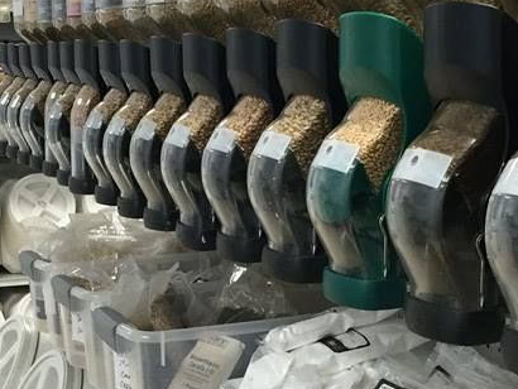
What is the Euclidean distance between the point at column 235, row 341 and the gravity bin dispenser at column 460, row 169? -> 71 cm
How far from the camera would you say the gravity bin dispenser at column 460, row 169 is? -> 161 cm
What's the distance from my viewpoint to the point at column 440, row 49? -> 161 cm
Next, the distance between the point at column 327, row 186 and the point at column 235, row 159. -> 26 cm
What's the distance from my viewpoint to the point at column 235, row 341? -> 226 cm
Can you tell how far the point at column 327, row 186 is from the camera? -> 178 cm
is the point at column 235, row 159 closer than 300 cm to the camera
Return a boolean. -> true
